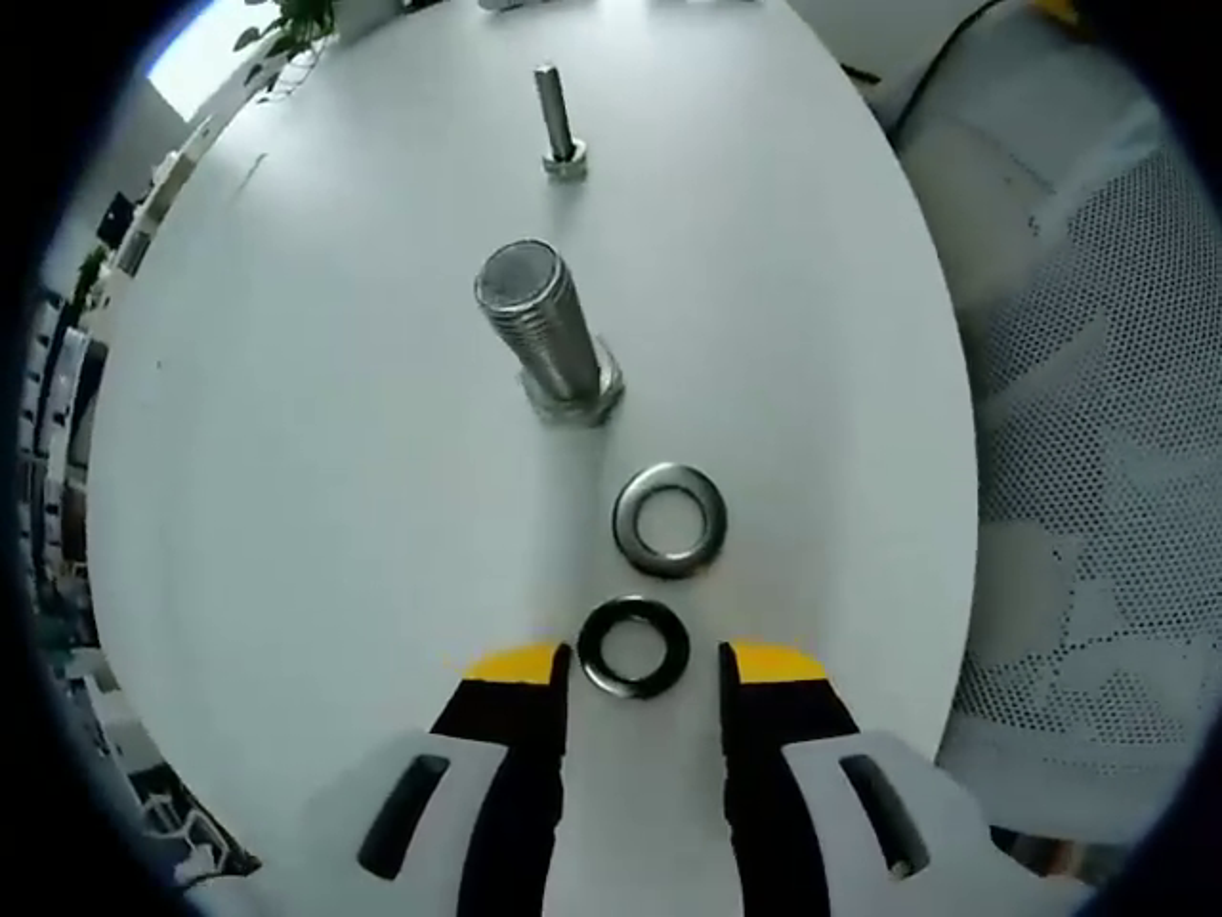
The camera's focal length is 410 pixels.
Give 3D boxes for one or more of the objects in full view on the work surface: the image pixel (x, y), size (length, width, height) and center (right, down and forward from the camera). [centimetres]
- silver metal bolt: [526, 291]; [2.5, 2.3, 7.0]; [-1.2, -2.7, 10.5] cm

